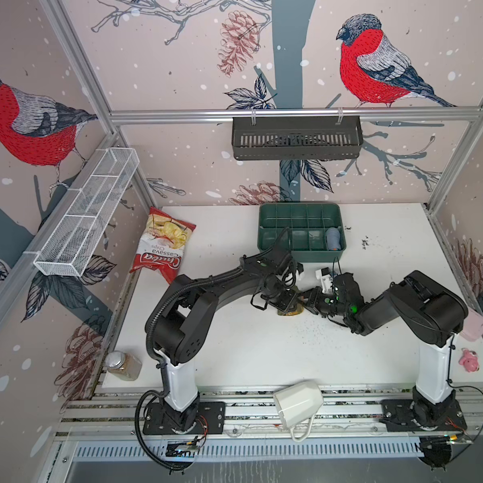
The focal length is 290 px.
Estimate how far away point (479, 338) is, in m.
0.87
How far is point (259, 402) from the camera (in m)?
0.77
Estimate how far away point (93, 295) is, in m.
0.89
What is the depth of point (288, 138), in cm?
107.4
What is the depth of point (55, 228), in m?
0.69
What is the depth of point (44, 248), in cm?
65.5
